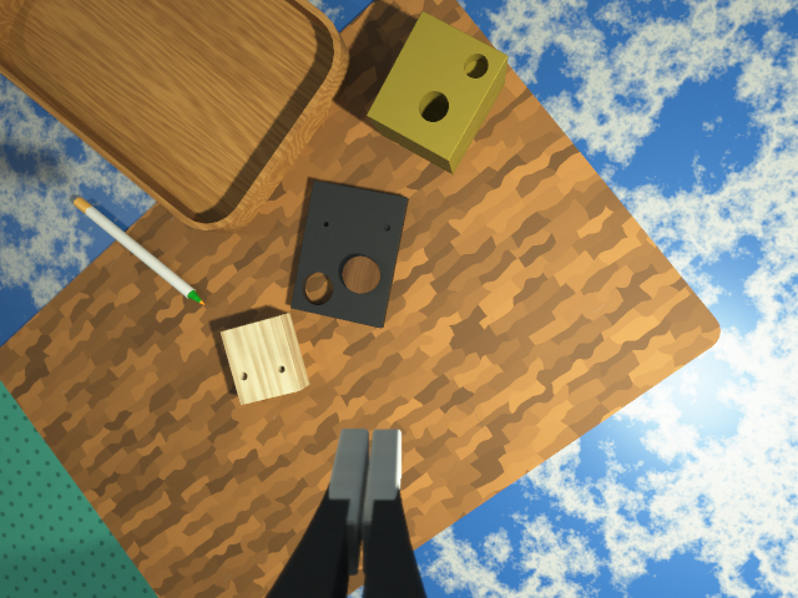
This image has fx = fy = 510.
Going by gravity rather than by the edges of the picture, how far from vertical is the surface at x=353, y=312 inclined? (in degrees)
90
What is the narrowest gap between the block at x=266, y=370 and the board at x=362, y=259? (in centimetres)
0.6
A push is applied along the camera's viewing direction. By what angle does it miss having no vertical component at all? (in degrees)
80
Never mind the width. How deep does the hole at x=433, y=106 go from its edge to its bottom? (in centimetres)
2.8
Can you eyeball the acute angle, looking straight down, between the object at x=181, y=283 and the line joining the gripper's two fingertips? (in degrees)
37
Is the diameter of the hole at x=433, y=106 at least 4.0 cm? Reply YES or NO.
NO
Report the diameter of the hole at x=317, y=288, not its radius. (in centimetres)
2.7
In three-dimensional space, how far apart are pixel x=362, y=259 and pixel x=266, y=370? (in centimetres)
12.0
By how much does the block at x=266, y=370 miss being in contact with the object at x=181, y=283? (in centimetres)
3.1
